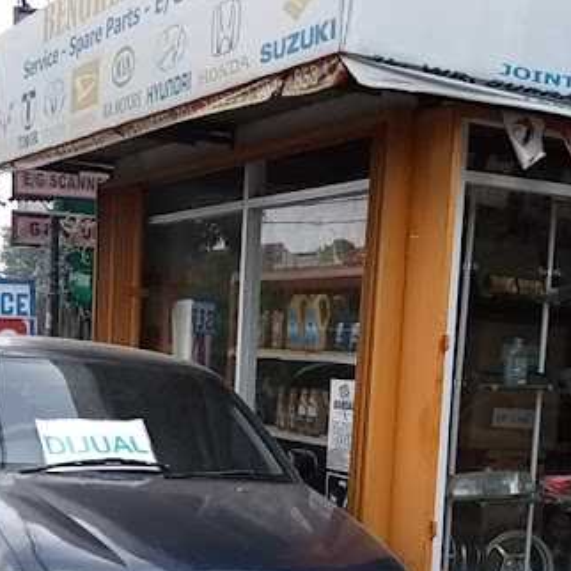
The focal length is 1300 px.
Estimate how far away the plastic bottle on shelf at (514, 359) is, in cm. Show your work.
Endpoints: (515, 337), (515, 387)
True span ~ 25.7 cm
Apparent span = 387 - 337 = 50 px
Depth = focal length * true span / apparent span = 1300 * 25.7 / 50 = 668.2 cm
